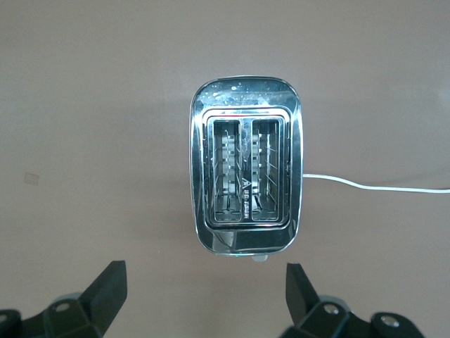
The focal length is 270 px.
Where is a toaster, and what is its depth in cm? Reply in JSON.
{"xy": [245, 177], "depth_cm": 37.5}
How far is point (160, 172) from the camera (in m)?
0.56
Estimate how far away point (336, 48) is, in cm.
52.6
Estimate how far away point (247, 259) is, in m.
0.58
